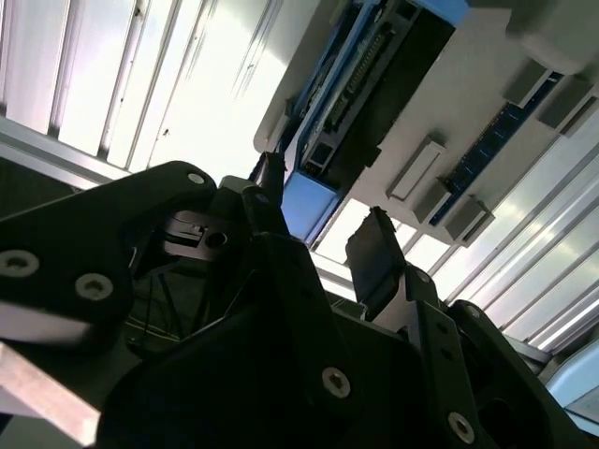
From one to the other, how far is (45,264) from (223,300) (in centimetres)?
4.6

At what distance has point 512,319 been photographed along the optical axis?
1.316 feet

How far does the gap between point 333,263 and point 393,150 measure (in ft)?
0.418

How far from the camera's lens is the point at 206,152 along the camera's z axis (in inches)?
12.06

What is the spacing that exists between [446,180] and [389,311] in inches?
8.75

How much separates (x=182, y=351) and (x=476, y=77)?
0.913 ft

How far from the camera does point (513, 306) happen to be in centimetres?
39.1

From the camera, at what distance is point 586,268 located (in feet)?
1.192

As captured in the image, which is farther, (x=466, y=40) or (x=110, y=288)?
(x=466, y=40)

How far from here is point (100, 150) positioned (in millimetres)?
306

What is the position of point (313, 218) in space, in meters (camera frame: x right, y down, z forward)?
(0.006, -0.002, 0.151)

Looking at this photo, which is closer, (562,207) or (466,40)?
(466,40)

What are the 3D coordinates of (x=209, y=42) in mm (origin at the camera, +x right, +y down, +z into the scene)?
(-63, -128, 263)

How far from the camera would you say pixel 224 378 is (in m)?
0.065

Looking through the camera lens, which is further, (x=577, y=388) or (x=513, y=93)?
(x=577, y=388)

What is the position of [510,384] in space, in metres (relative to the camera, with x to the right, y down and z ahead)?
(0.054, 0.041, 0.094)

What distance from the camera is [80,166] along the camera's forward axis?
1.026ft

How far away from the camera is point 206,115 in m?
0.290

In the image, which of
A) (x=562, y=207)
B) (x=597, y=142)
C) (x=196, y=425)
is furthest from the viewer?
(x=562, y=207)

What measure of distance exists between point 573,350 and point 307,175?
44.1cm

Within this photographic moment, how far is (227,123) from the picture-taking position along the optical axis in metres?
0.293

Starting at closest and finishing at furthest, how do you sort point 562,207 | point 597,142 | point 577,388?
point 597,142, point 562,207, point 577,388

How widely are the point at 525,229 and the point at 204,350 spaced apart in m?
0.357
